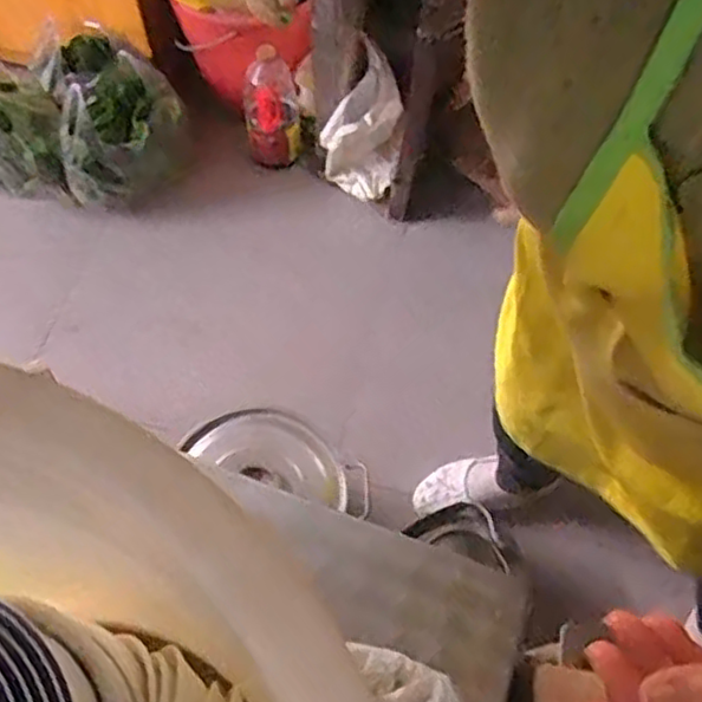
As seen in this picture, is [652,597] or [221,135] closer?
[652,597]

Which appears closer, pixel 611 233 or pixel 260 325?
pixel 611 233

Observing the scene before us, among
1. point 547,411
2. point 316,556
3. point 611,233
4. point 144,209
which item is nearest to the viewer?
point 611,233

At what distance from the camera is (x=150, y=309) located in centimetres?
162.1

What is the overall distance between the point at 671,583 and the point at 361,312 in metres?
0.781

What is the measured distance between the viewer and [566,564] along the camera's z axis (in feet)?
4.173

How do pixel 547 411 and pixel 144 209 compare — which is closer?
pixel 547 411

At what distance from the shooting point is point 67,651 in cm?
36.0

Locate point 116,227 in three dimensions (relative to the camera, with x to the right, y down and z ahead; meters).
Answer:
(-0.498, -0.262, 1.647)

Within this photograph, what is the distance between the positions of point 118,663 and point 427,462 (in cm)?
124.6

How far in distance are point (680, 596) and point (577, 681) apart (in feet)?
2.807

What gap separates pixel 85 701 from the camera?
35.5 cm

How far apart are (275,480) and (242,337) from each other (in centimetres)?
57.6

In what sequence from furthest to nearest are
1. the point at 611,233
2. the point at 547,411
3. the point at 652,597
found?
1. the point at 652,597
2. the point at 547,411
3. the point at 611,233

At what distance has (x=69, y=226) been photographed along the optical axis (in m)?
1.616

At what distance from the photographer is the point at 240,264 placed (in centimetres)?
166.6

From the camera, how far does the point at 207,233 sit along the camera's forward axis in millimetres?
1651

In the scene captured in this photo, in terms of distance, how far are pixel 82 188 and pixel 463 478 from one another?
35.66 inches

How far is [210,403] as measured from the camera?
161.6 cm

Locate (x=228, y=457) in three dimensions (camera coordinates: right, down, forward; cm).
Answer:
(-17.6, 15.4, 112.0)

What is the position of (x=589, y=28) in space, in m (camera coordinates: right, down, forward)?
(0.080, -0.109, 0.263)

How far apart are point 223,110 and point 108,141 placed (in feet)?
0.860

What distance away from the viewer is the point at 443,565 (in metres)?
0.531
